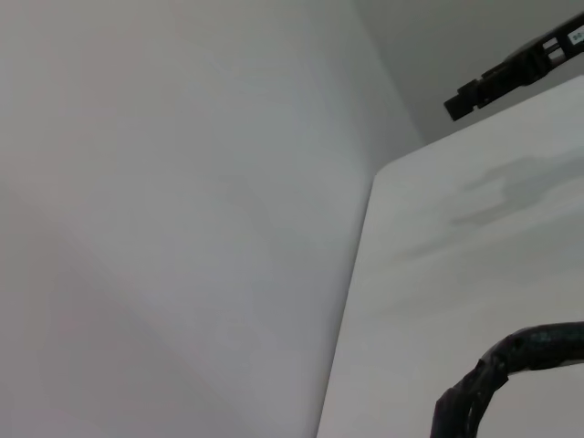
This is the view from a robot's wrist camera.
Estimate, in the real 3D scene, the distance from the point at (x=259, y=55) to the point at (x=375, y=241). In cm, please. Reply in plain English. Answer: The direct distance between the point at (x=259, y=55) and the point at (x=375, y=241) works out to 26.2 cm.
How distant is the point at (x=542, y=251) from the point at (x=383, y=28)? In cm, please. Reply in plain English. Answer: The real-world distance between the point at (x=383, y=28) and the point at (x=542, y=251) is approximately 56.5 cm.
Find a black bar and give the pixel. Answer: (x=511, y=74)
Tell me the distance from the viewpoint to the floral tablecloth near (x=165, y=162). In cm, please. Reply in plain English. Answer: I can't find the floral tablecloth in this picture.
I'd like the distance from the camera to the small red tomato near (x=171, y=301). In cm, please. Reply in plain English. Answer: This photo doesn't show any small red tomato.
